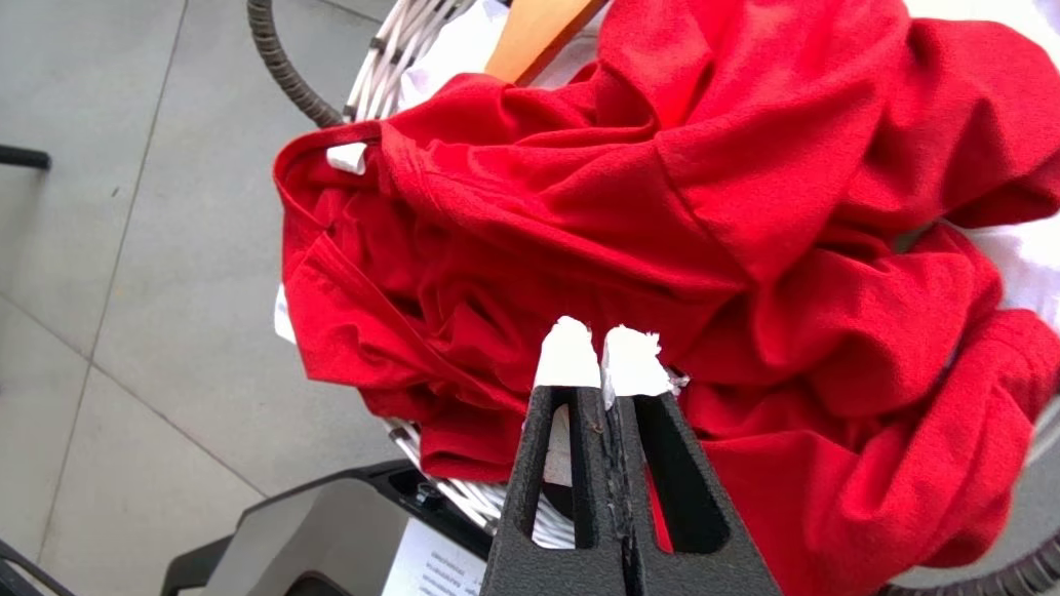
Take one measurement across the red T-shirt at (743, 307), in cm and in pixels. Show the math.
Actual size ≈ 27.8 cm
Endpoints: (289, 307), (999, 307)
Apparent size = 999 - 289 = 710 px
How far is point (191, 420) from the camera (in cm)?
101.0
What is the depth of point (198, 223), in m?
0.971
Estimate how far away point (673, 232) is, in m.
0.205
